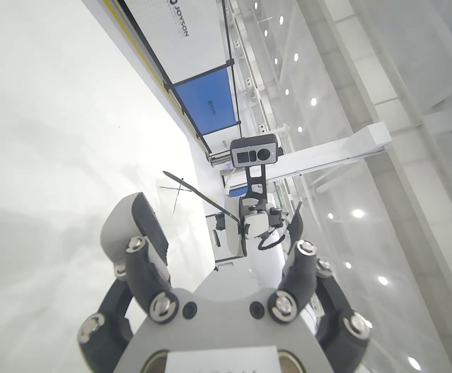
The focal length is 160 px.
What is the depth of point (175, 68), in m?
2.072
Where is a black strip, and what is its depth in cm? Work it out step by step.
Location: (230, 62)
Edges: (174, 86), (233, 61)
Size in the image = √((233 - 174)² + (86 - 61)²) = 64 px
Real size ≈ 88.4 cm
Depth = focal length · real size / size in the image = 160 · 88.4 / 64 = 221.0 cm
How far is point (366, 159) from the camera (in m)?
3.249
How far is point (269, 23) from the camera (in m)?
4.182
